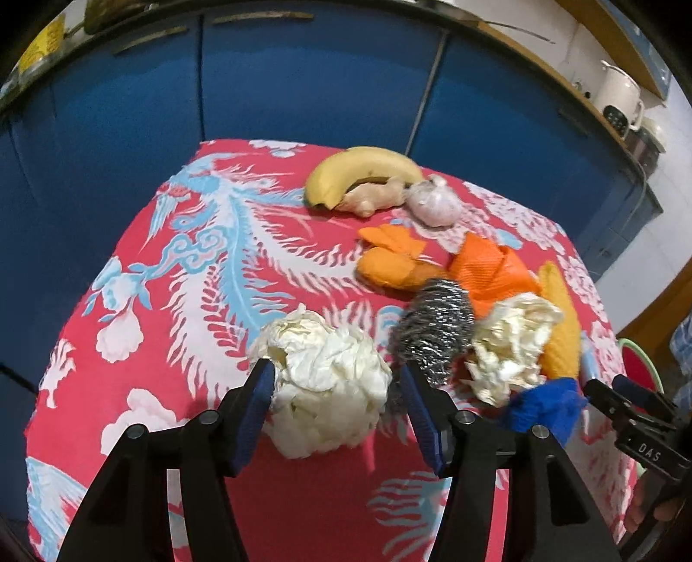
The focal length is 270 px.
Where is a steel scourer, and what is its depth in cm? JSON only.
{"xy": [437, 329], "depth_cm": 12.9}
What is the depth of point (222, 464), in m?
0.06
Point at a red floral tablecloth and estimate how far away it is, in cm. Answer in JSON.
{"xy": [173, 303], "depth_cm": 14.8}
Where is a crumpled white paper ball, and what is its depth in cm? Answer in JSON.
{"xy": [329, 389], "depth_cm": 10.6}
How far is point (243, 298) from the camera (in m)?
0.16
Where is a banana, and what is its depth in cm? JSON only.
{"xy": [359, 173], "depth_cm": 23.7}
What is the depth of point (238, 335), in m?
0.14
